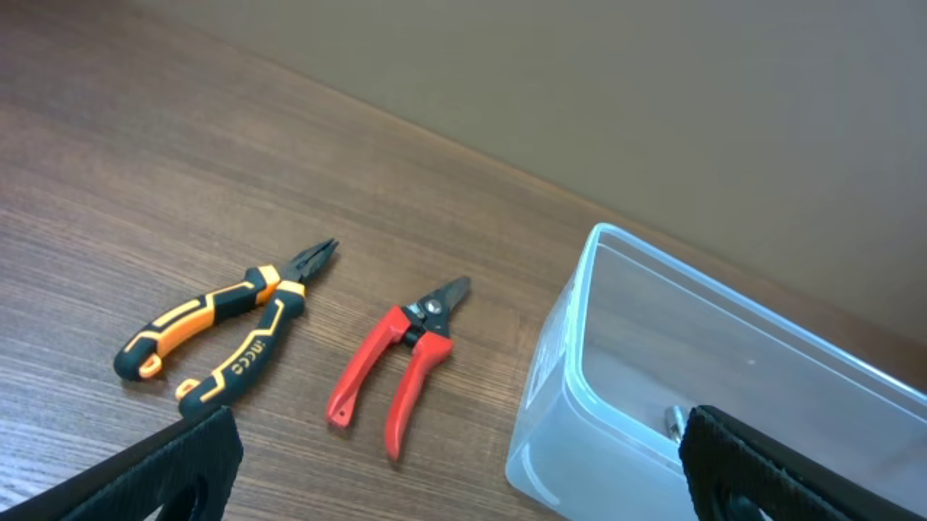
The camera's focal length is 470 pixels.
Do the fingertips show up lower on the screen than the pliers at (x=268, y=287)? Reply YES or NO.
YES
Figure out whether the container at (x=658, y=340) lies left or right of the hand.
right
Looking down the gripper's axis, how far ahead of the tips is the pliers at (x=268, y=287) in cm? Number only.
18.0
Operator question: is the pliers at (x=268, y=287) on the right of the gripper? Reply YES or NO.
NO
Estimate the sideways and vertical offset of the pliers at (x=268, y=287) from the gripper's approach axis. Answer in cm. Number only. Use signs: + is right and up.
-12.0, -6.8
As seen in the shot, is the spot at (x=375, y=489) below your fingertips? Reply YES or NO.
YES
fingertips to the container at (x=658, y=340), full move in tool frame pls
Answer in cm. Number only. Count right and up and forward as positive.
15.3, -14.7, 23.5
